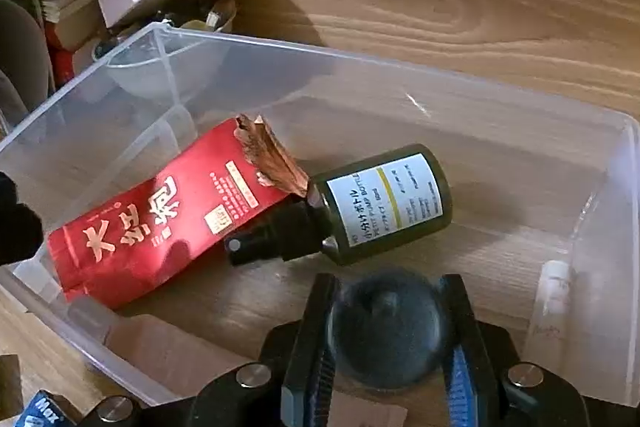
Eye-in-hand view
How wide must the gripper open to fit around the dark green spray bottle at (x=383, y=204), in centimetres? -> 3.8 centimetres
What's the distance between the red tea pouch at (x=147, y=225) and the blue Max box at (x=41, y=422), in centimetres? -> 11.0 centimetres
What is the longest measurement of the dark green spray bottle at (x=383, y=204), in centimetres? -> 9.6 centimetres
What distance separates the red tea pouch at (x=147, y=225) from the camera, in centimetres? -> 20.0 centimetres
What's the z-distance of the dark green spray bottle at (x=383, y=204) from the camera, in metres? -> 0.183 metres
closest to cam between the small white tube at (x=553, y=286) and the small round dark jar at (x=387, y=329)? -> the small round dark jar
